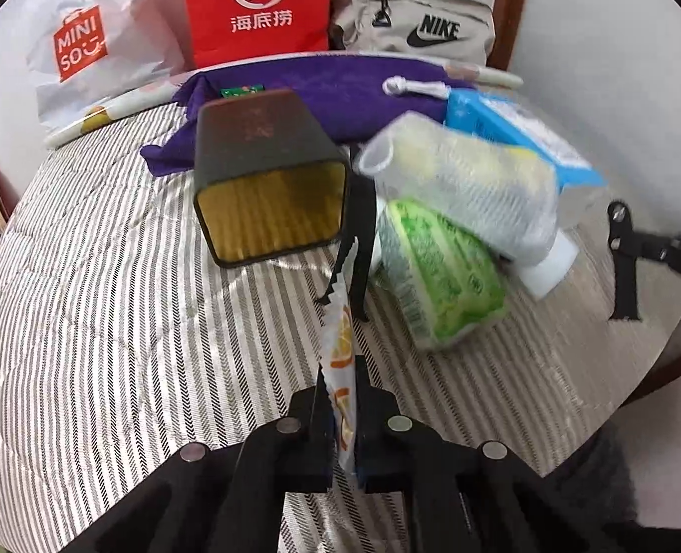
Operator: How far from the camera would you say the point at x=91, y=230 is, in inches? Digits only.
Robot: 7.6
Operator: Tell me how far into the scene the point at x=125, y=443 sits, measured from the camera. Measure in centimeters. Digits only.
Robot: 11.0
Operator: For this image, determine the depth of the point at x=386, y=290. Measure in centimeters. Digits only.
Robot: 17.4
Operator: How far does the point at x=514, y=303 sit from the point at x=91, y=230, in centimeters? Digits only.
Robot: 32.7
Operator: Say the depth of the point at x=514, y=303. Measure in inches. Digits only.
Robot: 6.9
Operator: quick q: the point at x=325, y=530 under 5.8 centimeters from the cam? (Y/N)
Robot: N
